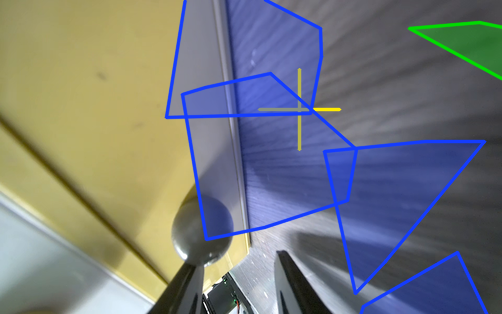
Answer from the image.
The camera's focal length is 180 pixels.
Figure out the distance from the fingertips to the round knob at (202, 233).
around 3.3 centimeters

